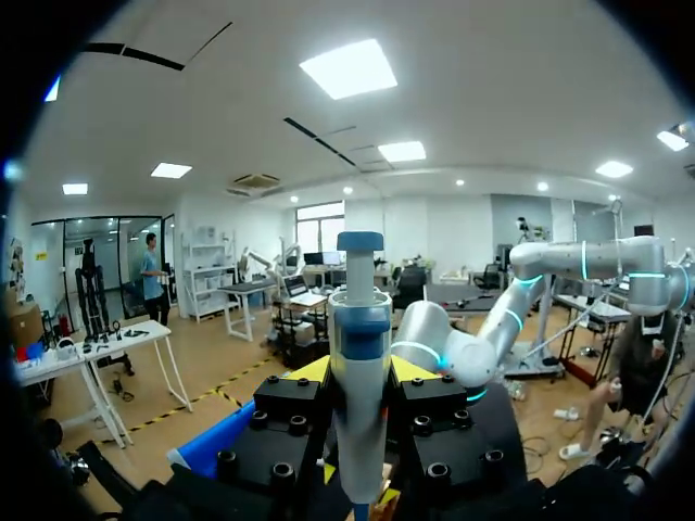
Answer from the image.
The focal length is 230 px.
**Question:** Depth of the surface at [395, 239] from the viewer, in feet?
**Answer:** 17.7 ft

**Question:** Depth of the surface at [182, 200] from the viewer, in feet?
**Answer:** 11.2 ft

**Question:** Depth of the surface at [371, 384] from the viewer, in feet?
**Answer:** 0.3 ft

**Question:** Depth of the surface at [377, 198] from the viewer, in feet?
**Answer:** 17.9 ft

**Question:** Depth of the surface at [475, 92] from the viewer, in feet?
**Answer:** 4.6 ft

**Question:** Depth of the surface at [308, 237] from the viewer, in feet?
**Answer:** 20.3 ft

